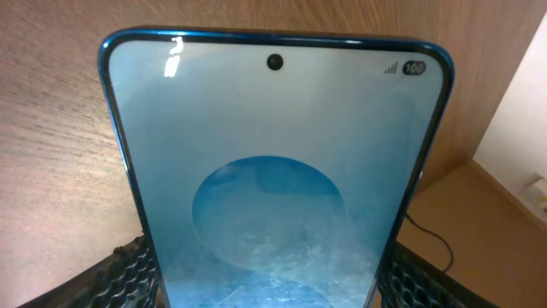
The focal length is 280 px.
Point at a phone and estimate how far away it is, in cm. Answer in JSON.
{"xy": [276, 125], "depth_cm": 6.4}
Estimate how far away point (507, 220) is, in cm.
75.0
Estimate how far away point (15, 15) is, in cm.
11.2
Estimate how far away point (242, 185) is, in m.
0.07
